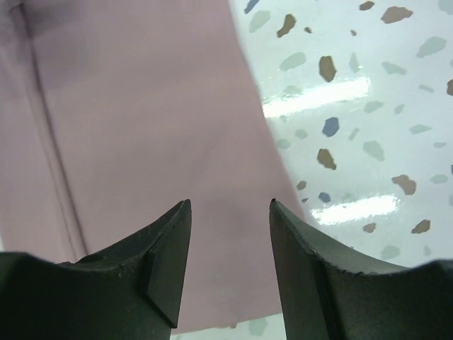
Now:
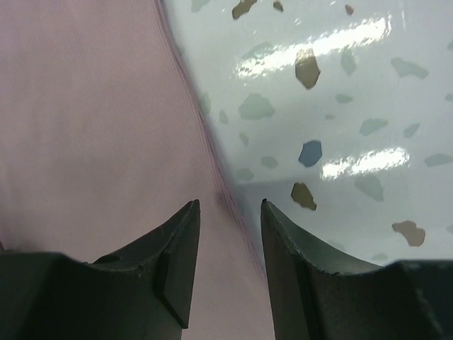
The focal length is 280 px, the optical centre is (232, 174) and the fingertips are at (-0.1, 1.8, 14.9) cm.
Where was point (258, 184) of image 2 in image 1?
[293, 150]
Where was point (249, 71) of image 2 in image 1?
[288, 71]
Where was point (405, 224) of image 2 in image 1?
[401, 177]
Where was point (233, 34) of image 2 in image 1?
[277, 47]
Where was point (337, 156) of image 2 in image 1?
[349, 129]
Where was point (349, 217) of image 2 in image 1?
[360, 174]
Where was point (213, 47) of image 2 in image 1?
[263, 55]
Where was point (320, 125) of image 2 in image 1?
[337, 107]
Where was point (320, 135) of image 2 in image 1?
[337, 114]
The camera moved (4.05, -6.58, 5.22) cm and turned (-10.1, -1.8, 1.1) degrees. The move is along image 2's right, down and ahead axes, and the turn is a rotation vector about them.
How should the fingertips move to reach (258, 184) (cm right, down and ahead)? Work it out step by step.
Same point in image 1: (293, 150)
Lens distortion: small
Without the rotation = (293, 150) rotated by (10.1, 1.8, -1.1) degrees = (303, 97)
Disparity in y = 97 − 184 = -87 px
Pixels from centre = 97 − 174 = -77 px
Depth = (focal length × move down − pixels from centre × move ahead) / disparity = (280 × (-6.58) − (-77) × 5.22) / (-87) = (-1842.4 − (-401.94)) / (-87) = -1440.46 / (-87) = 16.6 cm
Right of the camera = (x − centre x) × depth / focal length = (258 − 232) × 16.6 / 280 = 1.5 cm
Down from the camera = (y − centre y) × depth / focal length = (184 − 174) × 16.6 / 280 = 0.6 cm
Offset = (right, down, depth) − fingertips = (1.5, 0.6, 16.6) − (-0.1, 1.8, 14.9) = (1.6, -1.2, 1.7) cm
Would closing now pinch that exact spot? no
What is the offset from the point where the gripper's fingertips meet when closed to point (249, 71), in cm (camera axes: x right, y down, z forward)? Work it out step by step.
Same point in image 1: (288, 71)
Lens distortion: small
Without the rotation = (288, 71) rotated by (10.1, 1.8, -1.1) degrees = (300, 8)
Disparity in y = 8 − 71 = -63 px
Pixels from centre = 8 − 174 = -166 px
Depth = (focal length × move down − pixels from centre × move ahead) / disparity = (280 × (-6.58) − (-166) × 5.22) / (-63) = (-1842.4 − (-866.52)) / (-63) = -975.88 / (-63) = 15.5 cm
Right of the camera = (x − centre x) × depth / focal length = (249 − 232) × 15.5 / 280 = 0.9 cm
Down from the camera = (y − centre y) × depth / focal length = (71 − 174) × 15.5 / 280 = -5.7 cm
Offset = (right, down, depth) − fingertips = (0.9, -5.7, 15.5) − (-0.1, 1.8, 14.9) = (1.0, -7.5, 0.6) cm
Would closing now pinch that exact spot? no
